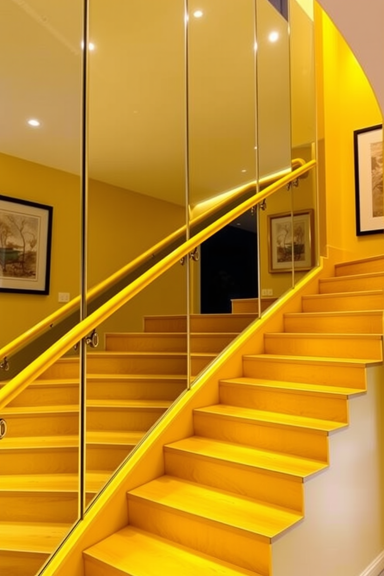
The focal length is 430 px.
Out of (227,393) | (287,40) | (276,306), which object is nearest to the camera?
(227,393)

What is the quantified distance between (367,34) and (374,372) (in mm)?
1873

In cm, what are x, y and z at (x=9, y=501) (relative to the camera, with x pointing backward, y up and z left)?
(-219, -109, 93)

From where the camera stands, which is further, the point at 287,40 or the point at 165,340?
the point at 287,40

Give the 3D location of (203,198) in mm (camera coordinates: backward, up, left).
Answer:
(-4125, 855, -113)

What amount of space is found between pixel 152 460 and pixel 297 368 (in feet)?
3.49

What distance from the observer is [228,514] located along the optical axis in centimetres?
189

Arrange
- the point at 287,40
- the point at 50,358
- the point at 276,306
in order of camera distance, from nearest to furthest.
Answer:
the point at 50,358 < the point at 276,306 < the point at 287,40

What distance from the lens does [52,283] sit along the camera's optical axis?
3.50 m

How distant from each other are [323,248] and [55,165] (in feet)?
8.36

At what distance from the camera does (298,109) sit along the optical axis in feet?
14.1

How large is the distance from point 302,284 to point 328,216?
3.33ft

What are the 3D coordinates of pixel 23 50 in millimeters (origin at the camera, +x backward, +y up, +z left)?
(-3076, 1700, 1208)

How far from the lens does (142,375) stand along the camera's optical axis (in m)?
3.08

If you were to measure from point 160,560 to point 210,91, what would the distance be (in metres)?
3.80

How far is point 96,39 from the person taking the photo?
3.28 m

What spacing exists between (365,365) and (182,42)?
2925mm

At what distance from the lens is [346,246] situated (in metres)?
4.66

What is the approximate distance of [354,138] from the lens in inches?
182

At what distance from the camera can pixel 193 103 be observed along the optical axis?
4.07 metres

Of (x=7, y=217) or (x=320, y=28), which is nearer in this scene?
(x=7, y=217)

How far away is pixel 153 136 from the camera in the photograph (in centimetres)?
398
